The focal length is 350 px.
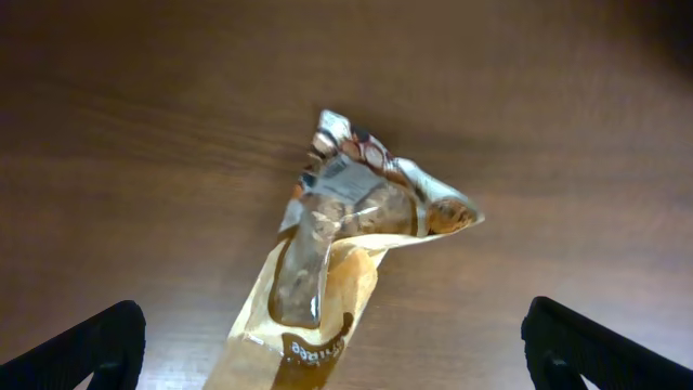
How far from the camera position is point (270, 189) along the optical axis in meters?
0.29

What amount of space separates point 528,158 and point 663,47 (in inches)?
5.21

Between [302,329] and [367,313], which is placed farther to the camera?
[367,313]

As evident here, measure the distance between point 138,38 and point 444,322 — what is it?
351mm

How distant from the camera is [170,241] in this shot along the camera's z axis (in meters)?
0.30

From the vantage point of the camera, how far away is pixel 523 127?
0.28m

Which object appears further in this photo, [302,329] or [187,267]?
[187,267]

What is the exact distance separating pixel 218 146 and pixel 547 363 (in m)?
0.27

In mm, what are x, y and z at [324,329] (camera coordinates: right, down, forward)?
(-14, 86, 226)

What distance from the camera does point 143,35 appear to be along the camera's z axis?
299mm

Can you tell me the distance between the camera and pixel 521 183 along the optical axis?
0.28 m

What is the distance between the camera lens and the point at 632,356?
0.06 meters

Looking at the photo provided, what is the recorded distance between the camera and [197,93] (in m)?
0.29

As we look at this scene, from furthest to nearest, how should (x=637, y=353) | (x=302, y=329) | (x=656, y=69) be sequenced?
(x=656, y=69), (x=302, y=329), (x=637, y=353)

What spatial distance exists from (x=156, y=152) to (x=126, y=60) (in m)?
0.08

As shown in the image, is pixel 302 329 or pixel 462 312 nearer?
pixel 302 329

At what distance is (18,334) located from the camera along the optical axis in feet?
1.01

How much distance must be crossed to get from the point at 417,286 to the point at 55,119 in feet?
1.12

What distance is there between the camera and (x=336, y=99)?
0.29 metres

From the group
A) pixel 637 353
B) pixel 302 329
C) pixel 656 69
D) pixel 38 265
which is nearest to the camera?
pixel 637 353

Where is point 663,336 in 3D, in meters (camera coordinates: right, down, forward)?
(0.246, 0.109, 0.270)

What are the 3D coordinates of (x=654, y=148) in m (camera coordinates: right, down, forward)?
(0.239, -0.036, 0.270)

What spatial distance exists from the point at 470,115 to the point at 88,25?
1.099 ft
